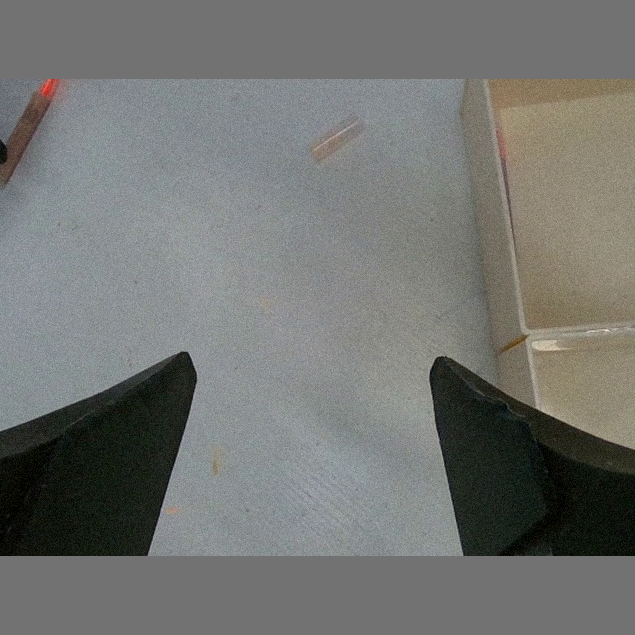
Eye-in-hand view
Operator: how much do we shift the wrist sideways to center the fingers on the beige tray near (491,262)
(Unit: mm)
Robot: 96 right
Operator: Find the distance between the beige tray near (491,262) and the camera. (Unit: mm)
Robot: 261
